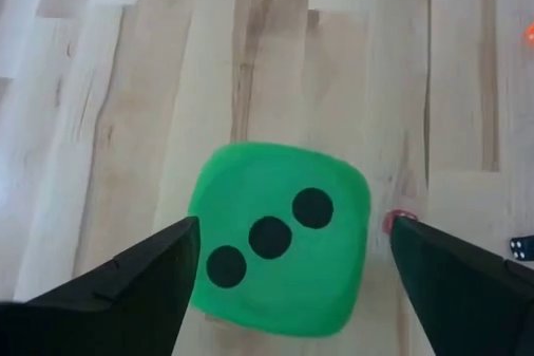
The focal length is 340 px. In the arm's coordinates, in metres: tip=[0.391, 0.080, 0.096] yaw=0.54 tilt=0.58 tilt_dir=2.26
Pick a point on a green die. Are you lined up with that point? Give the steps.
Green die: at (277, 241)
Spot straight below the gripper: (299, 232)
Gap right in the picture ≈ -0.010 m
Gap up in the picture ≈ -0.003 m
Picture right, in the arm's axes = (cos(yaw), sin(yaw)) = (cos(0.54), sin(0.54)) = (0.858, 0.514)
Picture up, in the arm's axes = (-sin(yaw), cos(yaw)) = (-0.514, 0.858)
Move = gap right · picture right + gap up · picture up = -0.010 · (0.858, 0.514) + (-0.003) · (-0.514, 0.858) = (-0.007, -0.008) m
Target = tip + move = (0.391, 0.080) + (-0.007, -0.008) = (0.384, 0.072) m
Distance to move = √((-0.007)² + (-0.008)²) = 0.011 m
Lined up (within 0.02 m)? 0.011 < 0.02, so yes
